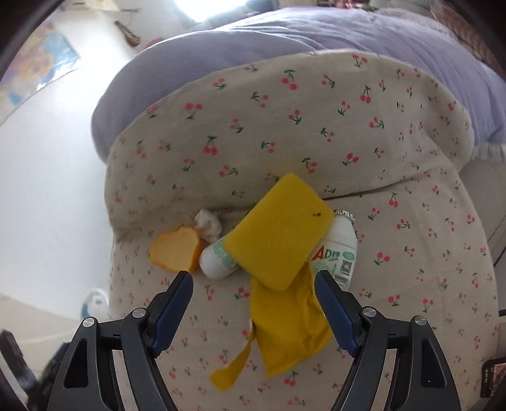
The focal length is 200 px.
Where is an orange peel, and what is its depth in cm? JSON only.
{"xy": [175, 248], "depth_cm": 22.8}
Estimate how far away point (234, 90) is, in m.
0.128
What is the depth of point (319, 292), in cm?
9.9
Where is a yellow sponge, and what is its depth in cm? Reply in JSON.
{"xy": [278, 231], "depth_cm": 14.7}
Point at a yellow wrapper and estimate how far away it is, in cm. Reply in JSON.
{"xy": [285, 326], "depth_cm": 13.3}
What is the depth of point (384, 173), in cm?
17.4
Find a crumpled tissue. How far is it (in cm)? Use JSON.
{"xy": [209, 224], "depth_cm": 22.5}
